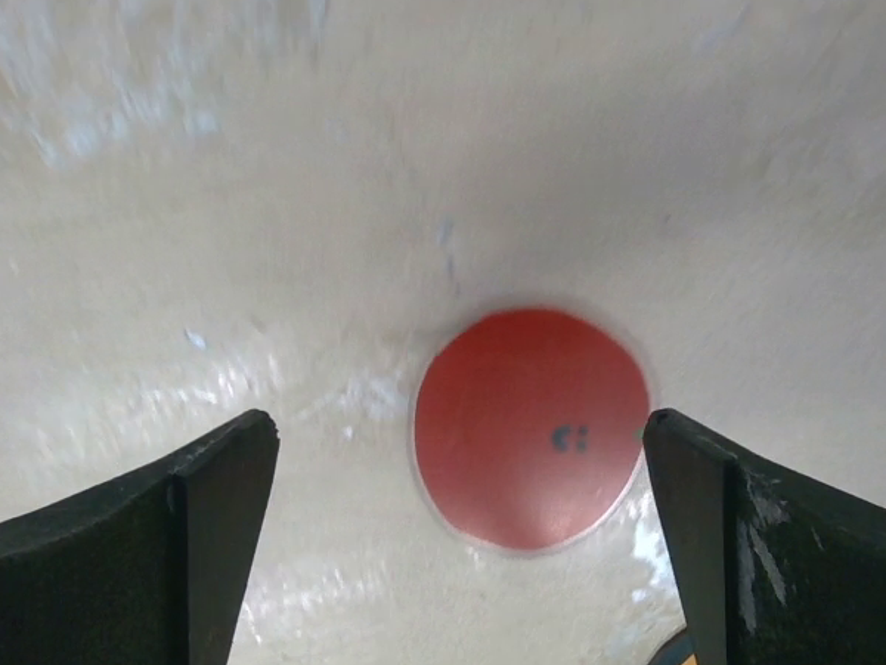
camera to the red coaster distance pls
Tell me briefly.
The distance between the lens and the red coaster is 21.3 centimetres.

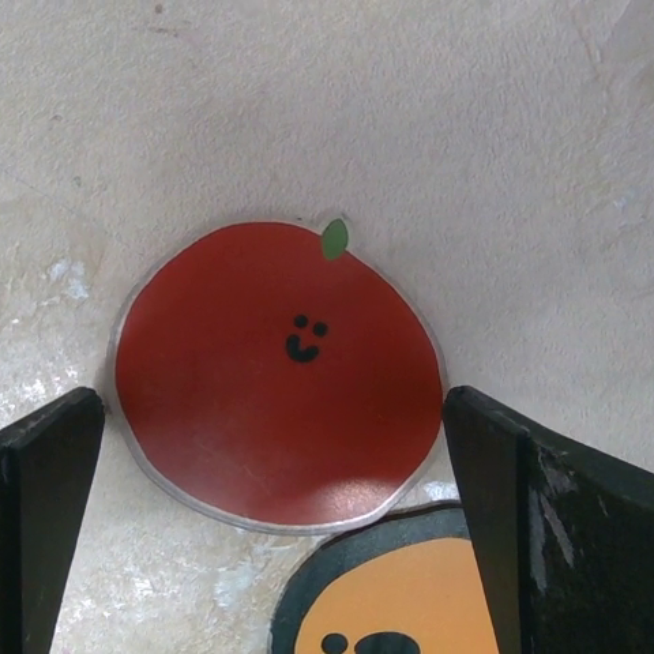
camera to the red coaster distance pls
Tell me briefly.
The distance between the lens and the red coaster is 14.8 centimetres.

